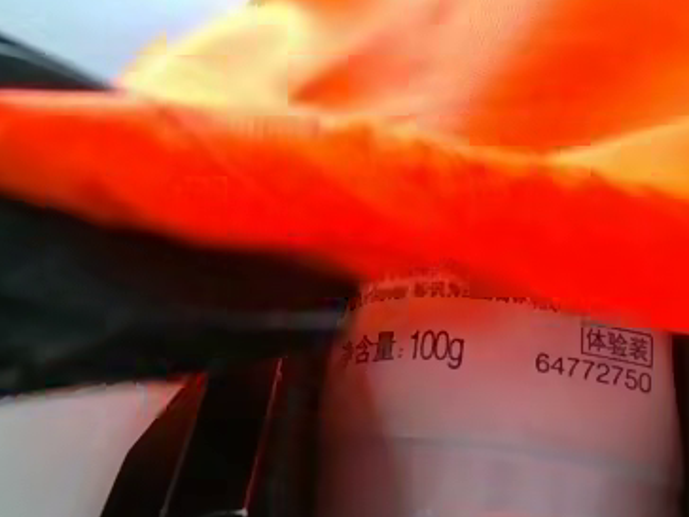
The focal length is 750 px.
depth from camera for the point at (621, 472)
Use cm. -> 6.6
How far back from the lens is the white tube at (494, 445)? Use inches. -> 2.6
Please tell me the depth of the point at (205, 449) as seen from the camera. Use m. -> 0.064
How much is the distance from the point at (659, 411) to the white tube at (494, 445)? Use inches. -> 0.7
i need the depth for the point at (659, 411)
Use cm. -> 6.9
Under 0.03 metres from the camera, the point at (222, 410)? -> no
